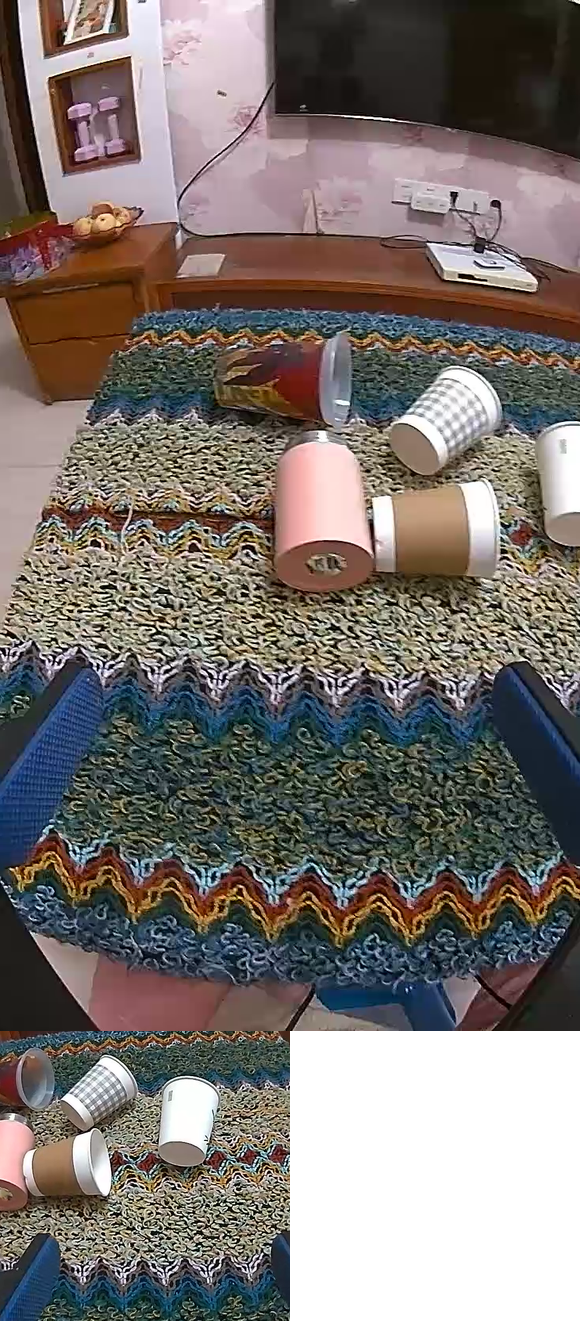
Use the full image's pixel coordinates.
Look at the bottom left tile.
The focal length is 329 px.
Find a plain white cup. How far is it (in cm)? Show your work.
Pixel: (187, 1121)
Endpoints: (184, 1167), (192, 1076)
Span in pixels = √((192 - 184)² + (1167 - 1076)²) = 91 px
Real span ≈ 10.3 cm
Distance = focal length × real span / span in pixels = 329 × 10.3 / 91 = 37.2 cm
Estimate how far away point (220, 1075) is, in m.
0.488
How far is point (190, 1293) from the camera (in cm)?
28.6
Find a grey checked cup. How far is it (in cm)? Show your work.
Pixel: (100, 1091)
Endpoints: (82, 1078), (115, 1110)
Span in pixels = √((115 - 82)² + (1110 - 1078)²) = 46 px
Real span ≈ 6.0 cm
Distance = focal length × real span / span in pixels = 329 × 6.0 / 46 = 42.9 cm
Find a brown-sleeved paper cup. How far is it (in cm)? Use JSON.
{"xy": [69, 1165], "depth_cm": 31.6}
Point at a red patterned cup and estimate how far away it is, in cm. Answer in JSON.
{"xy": [13, 1087], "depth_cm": 40.5}
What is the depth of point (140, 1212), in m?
0.342
